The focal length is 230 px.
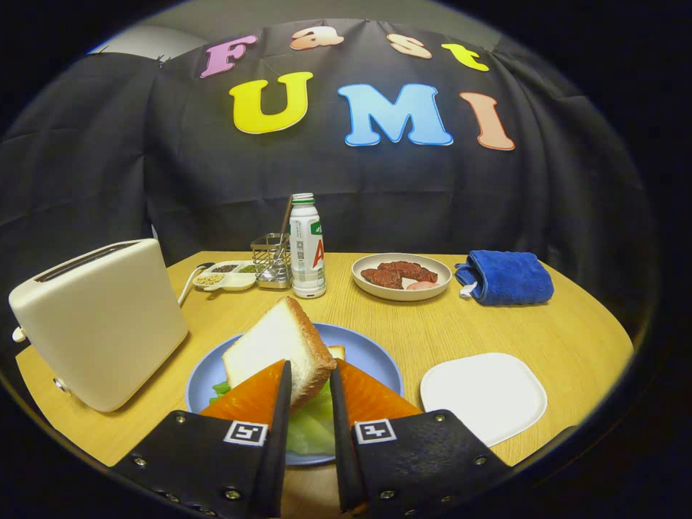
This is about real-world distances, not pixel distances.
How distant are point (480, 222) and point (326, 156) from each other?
57.5cm

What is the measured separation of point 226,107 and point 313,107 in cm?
33.4

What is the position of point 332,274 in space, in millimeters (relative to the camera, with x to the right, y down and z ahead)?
(-30, 38, 525)

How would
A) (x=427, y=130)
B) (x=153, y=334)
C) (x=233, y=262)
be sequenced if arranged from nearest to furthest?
(x=153, y=334)
(x=233, y=262)
(x=427, y=130)

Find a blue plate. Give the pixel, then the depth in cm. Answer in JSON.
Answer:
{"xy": [371, 353], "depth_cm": 23.7}

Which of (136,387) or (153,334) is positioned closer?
(136,387)

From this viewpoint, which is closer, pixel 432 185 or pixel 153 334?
pixel 153 334

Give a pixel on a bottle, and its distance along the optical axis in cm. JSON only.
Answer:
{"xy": [307, 245], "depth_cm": 38.7}

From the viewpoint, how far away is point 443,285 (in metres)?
0.391

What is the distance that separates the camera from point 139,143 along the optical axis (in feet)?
1.777

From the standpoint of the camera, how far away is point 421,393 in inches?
7.14

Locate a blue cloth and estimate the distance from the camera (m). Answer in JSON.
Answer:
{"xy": [504, 277], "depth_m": 0.347}

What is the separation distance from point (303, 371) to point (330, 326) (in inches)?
6.01

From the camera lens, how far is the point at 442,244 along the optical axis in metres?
0.734

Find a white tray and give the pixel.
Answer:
(483,396)

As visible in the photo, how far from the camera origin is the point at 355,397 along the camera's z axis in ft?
0.297

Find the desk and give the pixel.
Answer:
[562, 331]

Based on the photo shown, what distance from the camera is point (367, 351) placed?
0.797 feet

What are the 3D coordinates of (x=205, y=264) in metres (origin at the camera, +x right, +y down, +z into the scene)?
(-0.380, 0.016, 0.548)

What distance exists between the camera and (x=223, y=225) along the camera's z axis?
0.733m

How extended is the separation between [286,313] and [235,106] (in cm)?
89.1

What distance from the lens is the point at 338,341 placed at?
264mm

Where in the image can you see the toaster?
(101,321)
